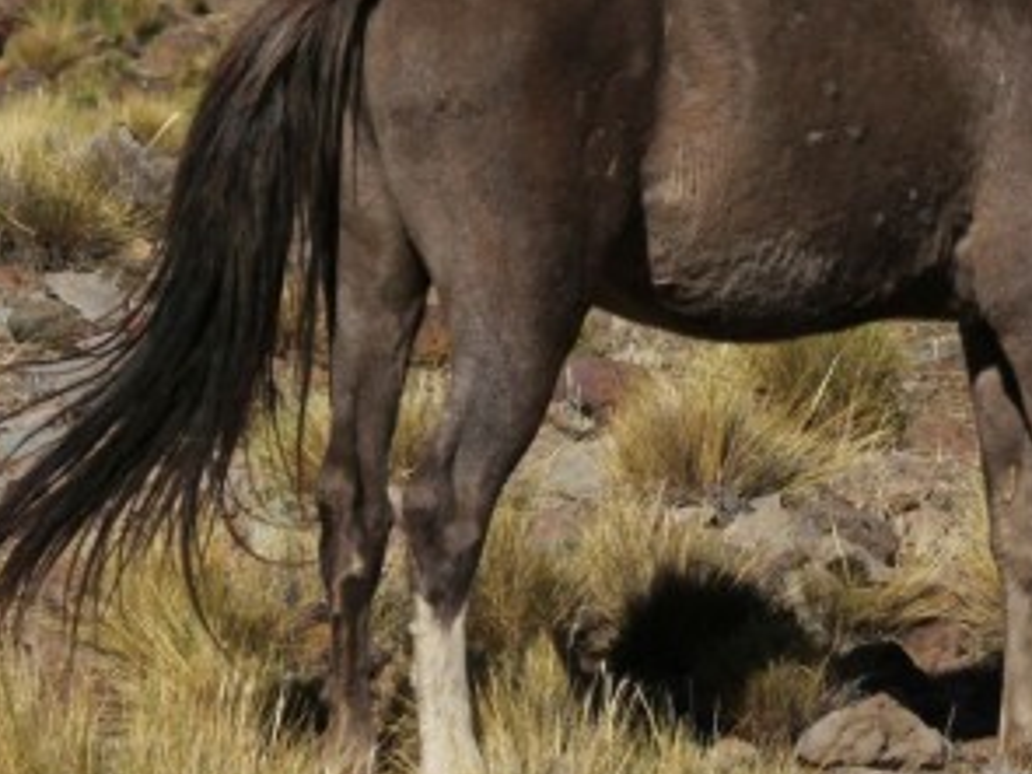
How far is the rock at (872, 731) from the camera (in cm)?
1400.8
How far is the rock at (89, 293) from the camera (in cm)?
2142.2
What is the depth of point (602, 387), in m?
20.391
